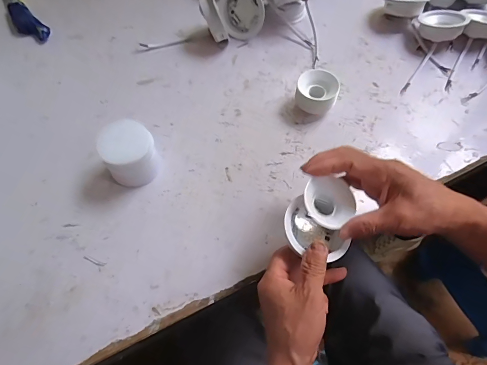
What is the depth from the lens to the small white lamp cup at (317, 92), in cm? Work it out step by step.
Edges: (317, 68), (317, 117)
Real size parallel to the image plane ~ 6.8 cm
Size in pixels = 117 - 68 = 49 px
Focal length ~ 330 px
Depth = focal length * real size / size in pixels = 330 * 6.8 / 49 = 45.8 cm
